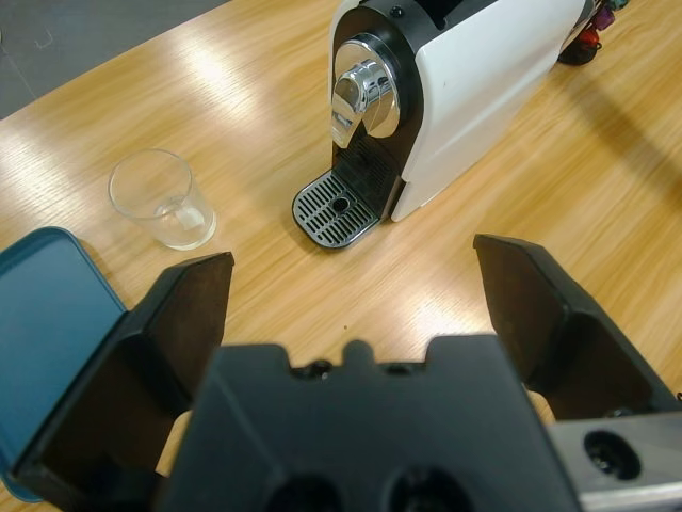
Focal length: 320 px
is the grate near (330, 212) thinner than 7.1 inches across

Yes.

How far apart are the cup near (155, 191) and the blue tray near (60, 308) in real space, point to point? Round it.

6 inches.

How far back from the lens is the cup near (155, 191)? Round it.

13 inches.

